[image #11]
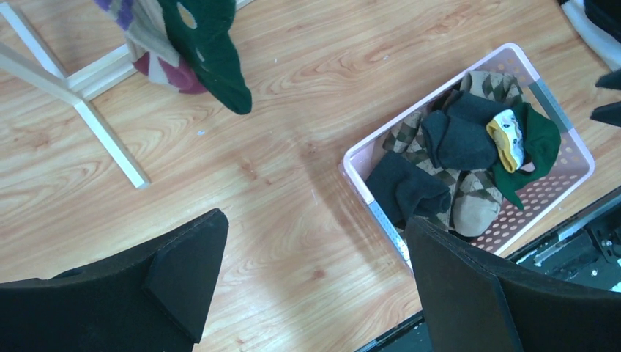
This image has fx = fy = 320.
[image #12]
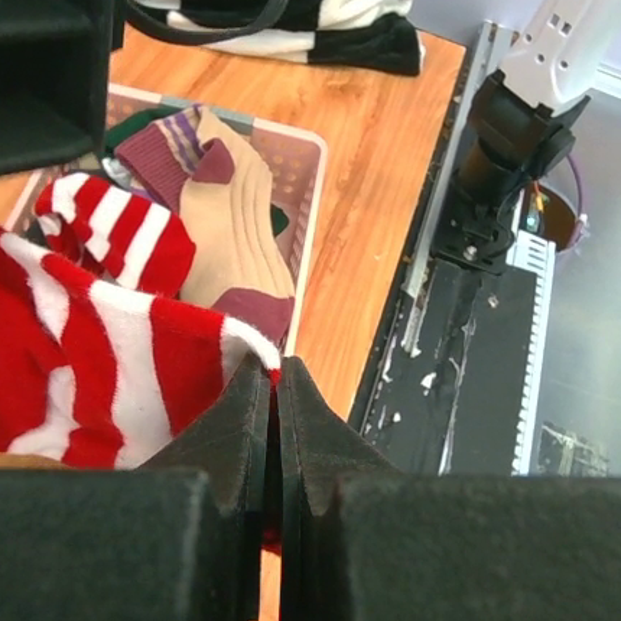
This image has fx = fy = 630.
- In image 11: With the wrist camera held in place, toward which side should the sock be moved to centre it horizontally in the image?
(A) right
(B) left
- B
